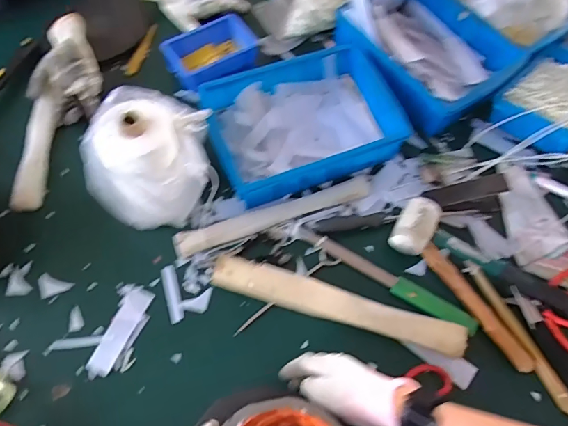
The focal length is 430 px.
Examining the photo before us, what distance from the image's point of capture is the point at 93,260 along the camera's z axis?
61.3 centimetres

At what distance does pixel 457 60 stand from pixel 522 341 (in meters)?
0.455

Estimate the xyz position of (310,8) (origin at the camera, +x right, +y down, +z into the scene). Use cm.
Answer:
(4.7, -36.0, 75.3)

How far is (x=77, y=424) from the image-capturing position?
1.658 feet

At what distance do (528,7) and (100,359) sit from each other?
80.2 centimetres

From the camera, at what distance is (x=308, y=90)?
712 mm

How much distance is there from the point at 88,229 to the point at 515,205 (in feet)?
2.093

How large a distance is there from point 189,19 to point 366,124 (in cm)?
40.4

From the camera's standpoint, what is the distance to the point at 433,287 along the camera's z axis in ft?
2.010

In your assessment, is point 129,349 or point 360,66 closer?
point 129,349

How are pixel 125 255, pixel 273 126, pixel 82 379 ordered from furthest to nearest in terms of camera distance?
pixel 273 126, pixel 125 255, pixel 82 379

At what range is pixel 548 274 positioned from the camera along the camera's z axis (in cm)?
60.8

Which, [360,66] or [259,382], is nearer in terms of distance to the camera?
[259,382]

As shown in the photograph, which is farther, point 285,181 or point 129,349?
point 285,181

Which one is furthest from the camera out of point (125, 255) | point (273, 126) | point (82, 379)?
point (273, 126)

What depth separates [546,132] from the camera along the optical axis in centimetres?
67.5

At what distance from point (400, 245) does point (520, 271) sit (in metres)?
0.170

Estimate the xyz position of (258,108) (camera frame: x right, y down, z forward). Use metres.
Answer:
(-0.040, -0.166, 0.677)

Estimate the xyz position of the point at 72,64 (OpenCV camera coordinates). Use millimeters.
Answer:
(-356, -251, 721)

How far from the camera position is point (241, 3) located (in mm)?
821

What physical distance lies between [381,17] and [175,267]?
0.522m

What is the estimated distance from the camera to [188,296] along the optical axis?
23.06 inches

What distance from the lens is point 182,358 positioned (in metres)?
0.552
